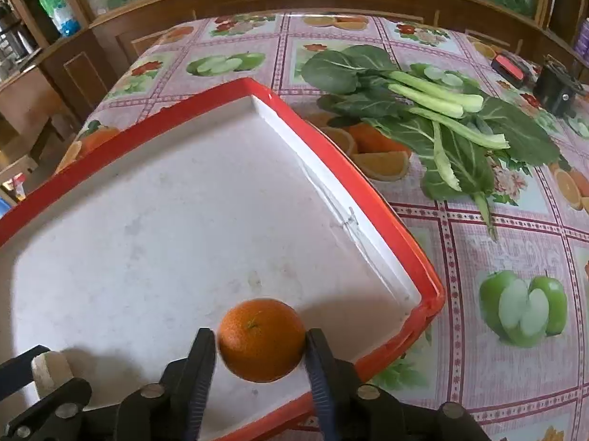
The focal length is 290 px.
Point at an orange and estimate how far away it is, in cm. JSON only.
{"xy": [260, 335], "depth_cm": 10.9}
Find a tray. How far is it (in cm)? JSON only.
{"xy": [230, 202], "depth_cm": 17.4}
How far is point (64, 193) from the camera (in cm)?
18.9
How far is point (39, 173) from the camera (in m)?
0.722
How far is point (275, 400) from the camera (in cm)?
12.5
